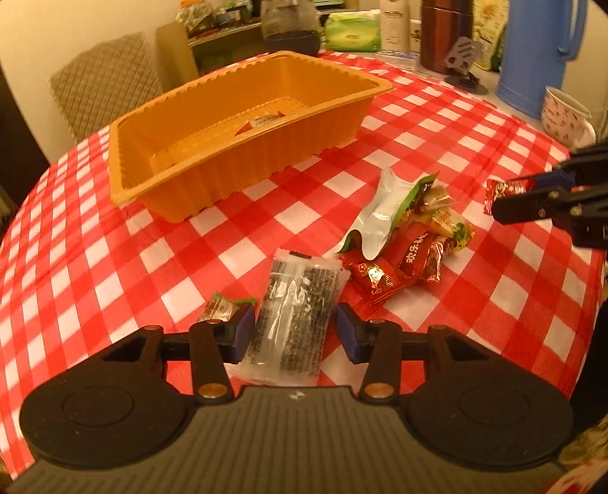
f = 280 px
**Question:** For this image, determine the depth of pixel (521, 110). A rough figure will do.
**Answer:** Approx. 0.33 meters

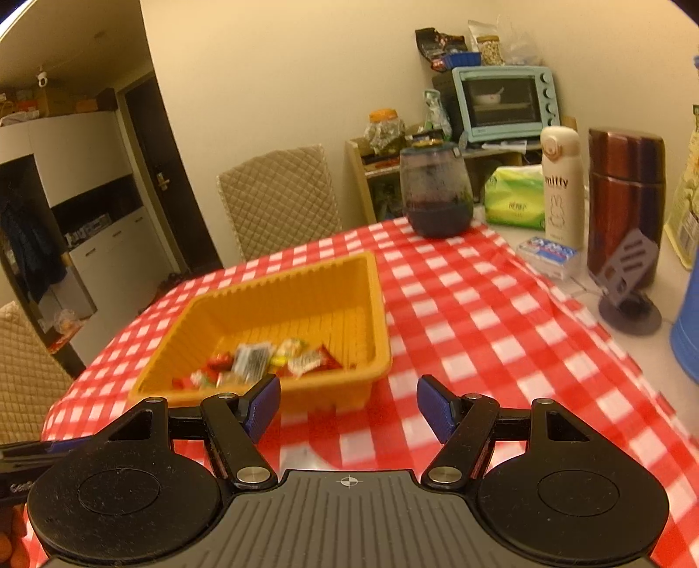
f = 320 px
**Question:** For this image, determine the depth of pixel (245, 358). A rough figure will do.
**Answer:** Approx. 0.35 meters

